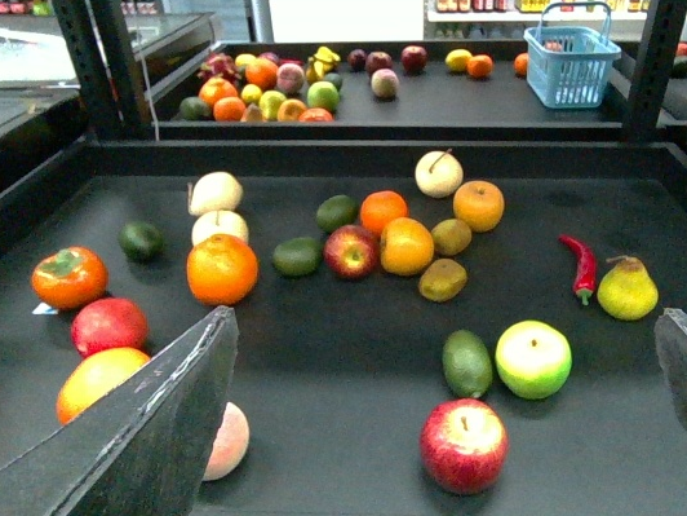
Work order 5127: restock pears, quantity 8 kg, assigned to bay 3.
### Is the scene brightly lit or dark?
Bright

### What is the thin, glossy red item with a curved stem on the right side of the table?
A red chili pepper

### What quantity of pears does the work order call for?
8 kg

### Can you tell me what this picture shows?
Assorted fruits and a red chili pepper are spread out on a black surface, with more fruit and a light blue basket on another surface behind, and gripper fingers visible at the edges.

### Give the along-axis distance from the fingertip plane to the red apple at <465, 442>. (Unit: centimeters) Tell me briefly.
22.7 centimetres from the fingertips.

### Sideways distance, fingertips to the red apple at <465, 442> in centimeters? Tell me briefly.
5.2 centimetres to the right, more or less.

